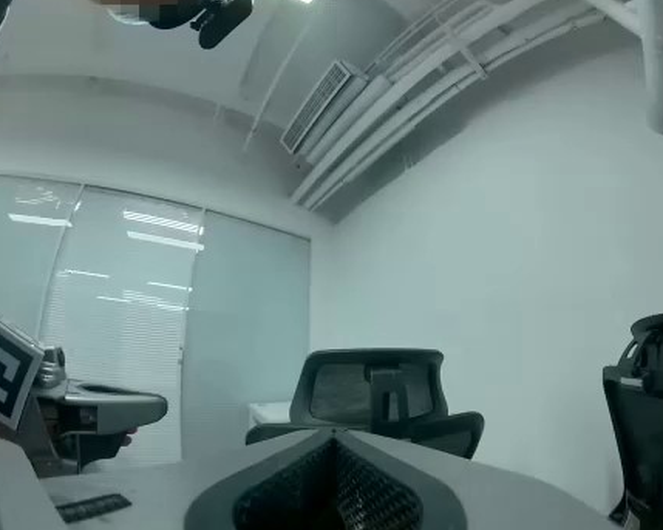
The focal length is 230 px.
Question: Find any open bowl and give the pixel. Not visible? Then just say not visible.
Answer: not visible

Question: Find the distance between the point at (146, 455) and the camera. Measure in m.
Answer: 1.05

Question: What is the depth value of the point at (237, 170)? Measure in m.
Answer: 2.26

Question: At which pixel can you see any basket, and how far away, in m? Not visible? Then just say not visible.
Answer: not visible

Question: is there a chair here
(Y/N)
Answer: Y.

